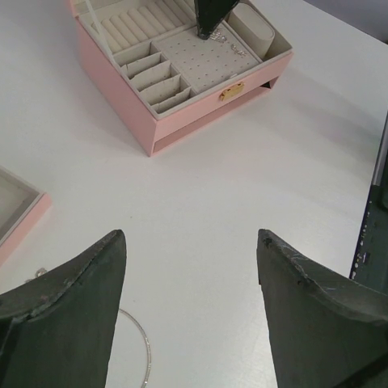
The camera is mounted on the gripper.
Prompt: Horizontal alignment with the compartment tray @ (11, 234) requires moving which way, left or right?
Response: left

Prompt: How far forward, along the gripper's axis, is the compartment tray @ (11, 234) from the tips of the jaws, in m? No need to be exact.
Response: 0.11

